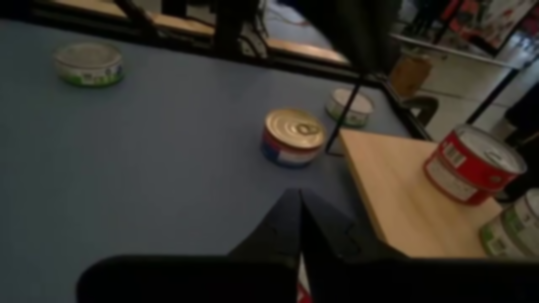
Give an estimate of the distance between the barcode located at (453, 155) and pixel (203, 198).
11.6 inches

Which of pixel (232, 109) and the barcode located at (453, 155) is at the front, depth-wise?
the barcode located at (453, 155)

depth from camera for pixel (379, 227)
11.0 inches

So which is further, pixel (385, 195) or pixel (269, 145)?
pixel (269, 145)

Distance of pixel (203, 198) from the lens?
11.9 inches

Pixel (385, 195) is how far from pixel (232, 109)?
10.3 inches

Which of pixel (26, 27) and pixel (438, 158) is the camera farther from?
pixel (26, 27)

